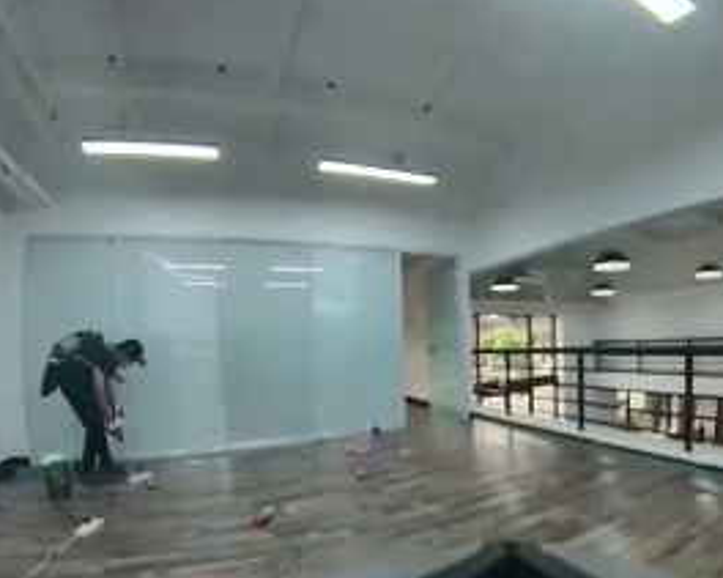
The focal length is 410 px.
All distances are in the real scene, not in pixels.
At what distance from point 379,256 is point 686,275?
367.5 centimetres

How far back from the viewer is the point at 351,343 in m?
4.795

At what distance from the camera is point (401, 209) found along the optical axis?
5.195 m

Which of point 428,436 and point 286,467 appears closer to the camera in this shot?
point 286,467

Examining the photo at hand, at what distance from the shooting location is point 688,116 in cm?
238.9

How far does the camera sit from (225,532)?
223.9 centimetres

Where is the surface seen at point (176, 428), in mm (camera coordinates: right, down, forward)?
(-1906, 1324, 4140)

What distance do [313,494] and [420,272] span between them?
4.079 metres

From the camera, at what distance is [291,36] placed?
3.282 metres

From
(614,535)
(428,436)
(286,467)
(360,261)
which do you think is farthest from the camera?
(360,261)

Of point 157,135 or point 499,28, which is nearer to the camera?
point 499,28

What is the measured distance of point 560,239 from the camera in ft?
12.347

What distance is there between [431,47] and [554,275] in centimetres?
303.0

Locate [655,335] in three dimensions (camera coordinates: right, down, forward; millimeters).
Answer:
(3399, 472, 4020)

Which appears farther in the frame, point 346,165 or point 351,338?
point 351,338

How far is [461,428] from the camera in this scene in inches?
174.78

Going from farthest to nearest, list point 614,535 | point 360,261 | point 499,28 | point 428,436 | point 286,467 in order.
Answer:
point 360,261 → point 428,436 → point 286,467 → point 499,28 → point 614,535

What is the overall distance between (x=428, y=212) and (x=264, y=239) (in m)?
2.011

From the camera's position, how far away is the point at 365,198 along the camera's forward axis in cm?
506.9

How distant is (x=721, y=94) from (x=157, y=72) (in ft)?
14.627

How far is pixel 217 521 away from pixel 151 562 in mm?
571

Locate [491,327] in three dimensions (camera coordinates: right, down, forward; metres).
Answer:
(1.660, 0.480, 5.201)

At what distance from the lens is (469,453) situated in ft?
11.141
